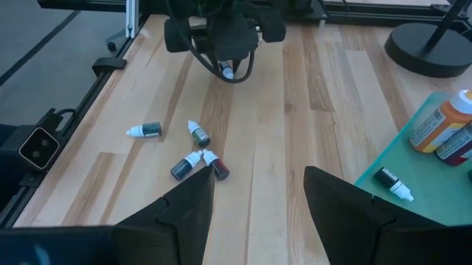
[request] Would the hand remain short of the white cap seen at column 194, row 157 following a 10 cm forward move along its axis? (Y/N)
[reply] Y
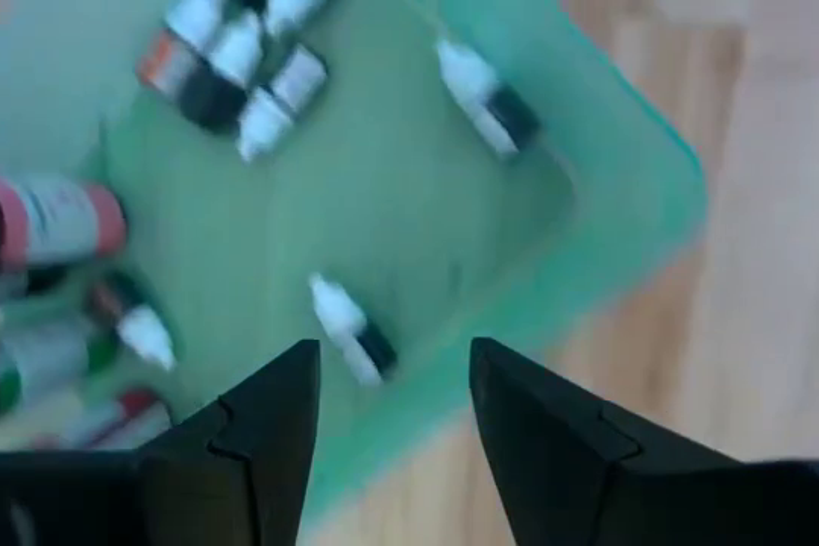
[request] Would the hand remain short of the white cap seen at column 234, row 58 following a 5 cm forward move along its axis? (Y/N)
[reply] Y
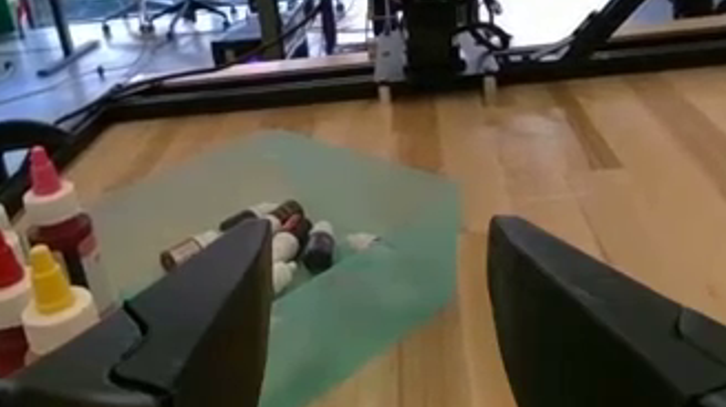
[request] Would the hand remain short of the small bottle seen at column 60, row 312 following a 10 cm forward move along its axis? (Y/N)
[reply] Y
